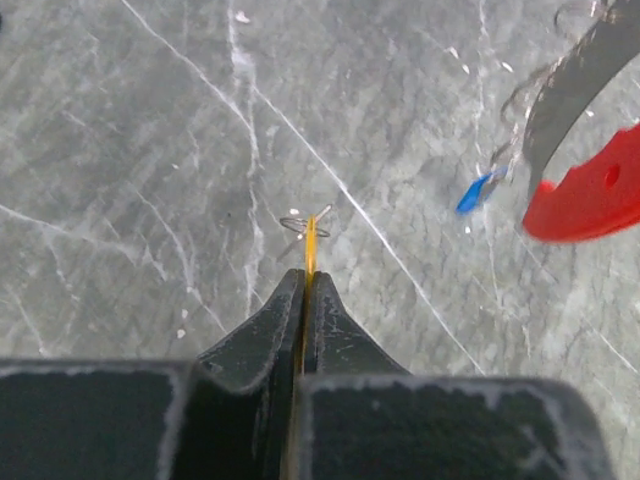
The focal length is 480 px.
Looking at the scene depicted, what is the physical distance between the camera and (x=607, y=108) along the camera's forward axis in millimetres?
333

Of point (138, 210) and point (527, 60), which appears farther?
point (527, 60)

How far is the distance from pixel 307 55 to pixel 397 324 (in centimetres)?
18.4

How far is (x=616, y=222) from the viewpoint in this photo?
122mm

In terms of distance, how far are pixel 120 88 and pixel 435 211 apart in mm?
209

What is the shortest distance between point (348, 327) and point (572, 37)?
35.2 cm

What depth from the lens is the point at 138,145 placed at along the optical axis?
11.22 inches

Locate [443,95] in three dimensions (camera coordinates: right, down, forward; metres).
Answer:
(0.084, -0.098, 0.319)

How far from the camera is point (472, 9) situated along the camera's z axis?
34.2cm

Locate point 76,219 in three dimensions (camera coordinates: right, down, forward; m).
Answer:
(-0.137, -0.012, 0.270)

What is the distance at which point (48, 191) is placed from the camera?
27.2cm

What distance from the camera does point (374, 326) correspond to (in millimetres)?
273

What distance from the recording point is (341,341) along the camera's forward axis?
0.09 m

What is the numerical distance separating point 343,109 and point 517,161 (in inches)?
4.73

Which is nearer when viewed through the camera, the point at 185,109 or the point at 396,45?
the point at 185,109

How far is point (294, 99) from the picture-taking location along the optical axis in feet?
1.00

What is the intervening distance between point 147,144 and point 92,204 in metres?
0.05

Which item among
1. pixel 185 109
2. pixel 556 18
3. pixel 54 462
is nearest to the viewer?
pixel 54 462

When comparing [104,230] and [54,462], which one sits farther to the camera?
[104,230]

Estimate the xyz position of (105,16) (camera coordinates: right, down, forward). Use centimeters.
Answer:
(-13.8, -14.4, 30.5)

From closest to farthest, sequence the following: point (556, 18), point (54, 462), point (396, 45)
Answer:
point (54, 462) < point (396, 45) < point (556, 18)

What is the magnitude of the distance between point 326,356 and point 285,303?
0.098 feet

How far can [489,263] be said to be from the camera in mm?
291
